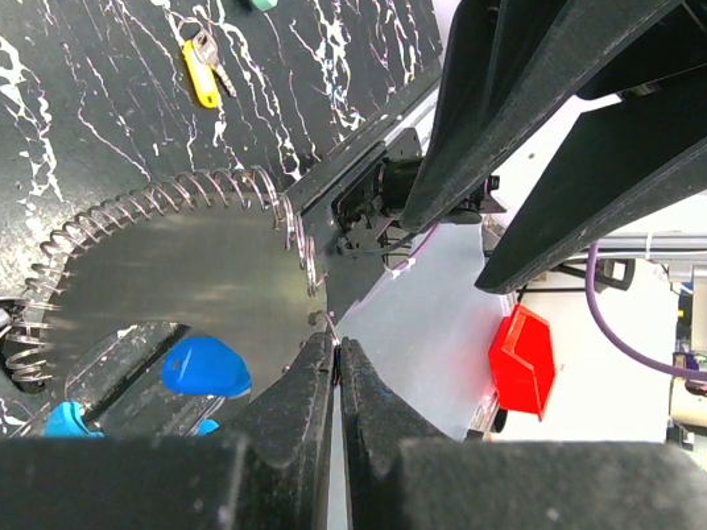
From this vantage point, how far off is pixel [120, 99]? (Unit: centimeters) ~33.7 centimeters
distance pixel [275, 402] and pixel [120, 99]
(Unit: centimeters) ~31.2 centimeters
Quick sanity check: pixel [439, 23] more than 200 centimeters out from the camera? no
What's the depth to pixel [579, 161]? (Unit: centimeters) ~16.3 centimeters
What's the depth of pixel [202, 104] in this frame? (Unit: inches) ~15.4 inches
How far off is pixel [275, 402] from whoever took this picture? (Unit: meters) ~0.091 meters
